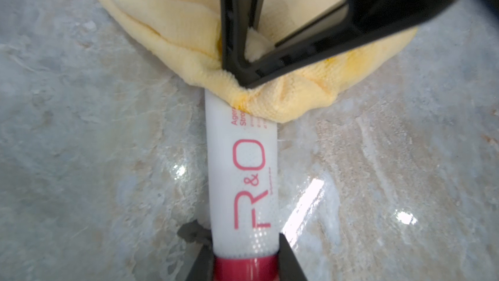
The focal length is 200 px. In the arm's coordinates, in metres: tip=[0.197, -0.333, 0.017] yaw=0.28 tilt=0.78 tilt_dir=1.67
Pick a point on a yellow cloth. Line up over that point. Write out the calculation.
Yellow cloth: at (157, 5)
Where the gripper would land: (247, 239)
Error right in the image ≈ -0.050 m
Error up in the image ≈ 0.105 m
Image right, in the arm's axes = (cos(yaw), sin(yaw)) = (cos(0.28), sin(0.28)) = (0.961, 0.276)
Image up, in the arm's axes = (-sin(yaw), cos(yaw)) = (-0.276, 0.961)
Move = error right × image right + error up × image up = -0.050 × (0.961, 0.276) + 0.105 × (-0.276, 0.961) = (-0.077, 0.087) m
New position = tip + move = (0.197, -0.333) + (-0.077, 0.087) = (0.120, -0.246) m
Distance to move = √((-0.077)² + 0.087²) = 0.116 m
Lined up before the move (within 0.02 m)? 0.116 ≥ 0.02, so no
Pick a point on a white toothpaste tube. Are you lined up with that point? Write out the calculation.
White toothpaste tube: at (241, 182)
Where the gripper would land: (247, 239)
Error right in the image ≈ -0.007 m
Error up in the image ≈ 0.024 m
Image right, in the arm's axes = (cos(yaw), sin(yaw)) = (cos(0.28), sin(0.28)) = (0.961, 0.276)
Image up, in the arm's axes = (-sin(yaw), cos(yaw)) = (-0.276, 0.961)
Move = error right × image right + error up × image up = -0.007 × (0.961, 0.276) + 0.024 × (-0.276, 0.961) = (-0.013, 0.021) m
New position = tip + move = (0.197, -0.333) + (-0.013, 0.021) = (0.184, -0.312) m
Distance to move = √((-0.013)² + 0.021²) = 0.025 m
Lined up (within 0.02 m)? 0.025 ≥ 0.02, so no
